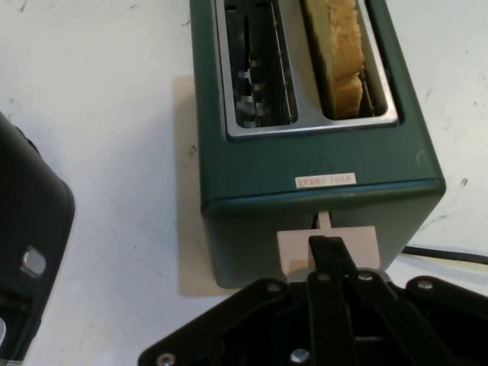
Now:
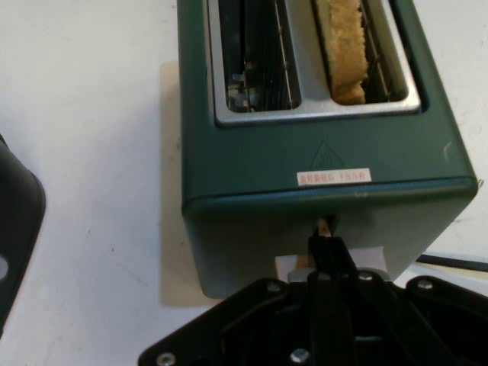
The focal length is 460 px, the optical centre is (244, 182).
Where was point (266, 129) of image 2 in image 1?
[269, 141]
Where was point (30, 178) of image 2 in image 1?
[61, 185]
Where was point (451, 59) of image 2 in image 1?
[438, 68]
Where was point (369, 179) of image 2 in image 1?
[354, 182]
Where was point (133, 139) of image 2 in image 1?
[150, 147]
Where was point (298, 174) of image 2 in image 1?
[296, 178]
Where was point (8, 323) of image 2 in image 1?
[45, 314]
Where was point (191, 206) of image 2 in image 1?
[209, 206]
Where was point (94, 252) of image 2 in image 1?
[119, 249]
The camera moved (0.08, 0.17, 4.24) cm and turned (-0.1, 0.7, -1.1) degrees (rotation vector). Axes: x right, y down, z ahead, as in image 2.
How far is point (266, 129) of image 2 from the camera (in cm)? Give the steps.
Match in image 1: (269, 141)
Lens distortion: small
With the camera's turn undone = (269, 141) rotated by (0.1, -0.7, 1.1) degrees = (264, 141)
Disparity in y = 141 − 129 = 12 px
Pixels from centre = 141 − 182 = -41 px
Depth = (focal length × move down − pixels from centre × move ahead) / disparity = (460 × 0.17 − (-41) × 4.24) / 12 = (78.2 − (-173.84)) / 12 = 252.04 / 12 = 21.0 cm
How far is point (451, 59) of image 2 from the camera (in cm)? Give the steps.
Match in image 1: (438, 68)
Lens distortion: small
With the camera's turn undone = (438, 68) rotated by (0.1, -0.7, 1.1) degrees = (434, 71)
Disparity in x = 434 − 451 = -17 px
Pixels from centre = 434 − 244 = 190 px
Depth = (focal length × move right − pixels from centre × move ahead) / disparity = (460 × 0.08 − 190 × 4.24) / (-17) = (36.8 − 805.6) / (-17) = -768.8 / (-17) = 45.2 cm
